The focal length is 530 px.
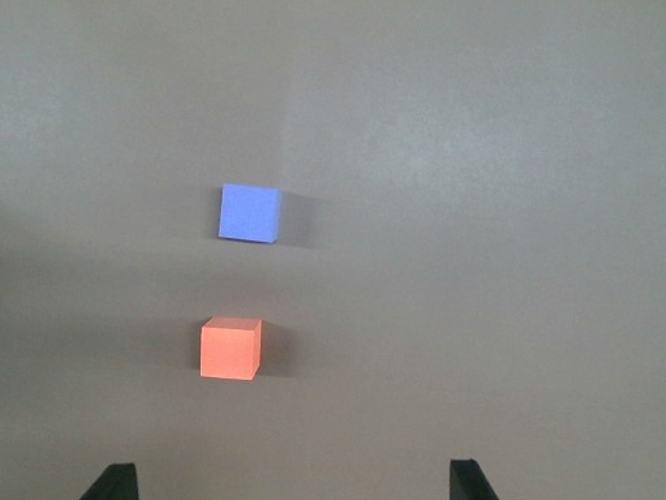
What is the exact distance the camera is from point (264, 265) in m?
0.66

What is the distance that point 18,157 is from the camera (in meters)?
0.66

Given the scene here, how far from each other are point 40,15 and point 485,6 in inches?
20.75

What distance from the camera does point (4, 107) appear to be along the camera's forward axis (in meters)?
0.65

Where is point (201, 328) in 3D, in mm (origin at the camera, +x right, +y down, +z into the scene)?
(-169, 101, 674)

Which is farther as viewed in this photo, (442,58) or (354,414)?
(354,414)

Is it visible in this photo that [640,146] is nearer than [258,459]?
Yes

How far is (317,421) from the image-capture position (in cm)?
68.3

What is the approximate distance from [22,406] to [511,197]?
27.22 inches

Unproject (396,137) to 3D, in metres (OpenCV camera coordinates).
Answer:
(0.076, -0.135, 0.644)

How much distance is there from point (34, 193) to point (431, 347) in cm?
53.8

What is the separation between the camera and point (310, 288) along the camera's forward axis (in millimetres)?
665

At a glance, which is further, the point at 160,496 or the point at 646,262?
the point at 160,496

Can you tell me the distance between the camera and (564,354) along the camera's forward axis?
0.67m

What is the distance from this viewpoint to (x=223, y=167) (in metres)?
0.65

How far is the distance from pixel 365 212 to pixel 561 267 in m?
0.25

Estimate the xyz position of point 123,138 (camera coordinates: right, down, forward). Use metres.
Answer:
(-0.257, -0.136, 0.652)

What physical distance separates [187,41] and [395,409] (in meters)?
0.52

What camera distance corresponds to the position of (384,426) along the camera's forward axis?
681 millimetres

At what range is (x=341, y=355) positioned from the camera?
67.3cm

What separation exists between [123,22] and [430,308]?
507 mm
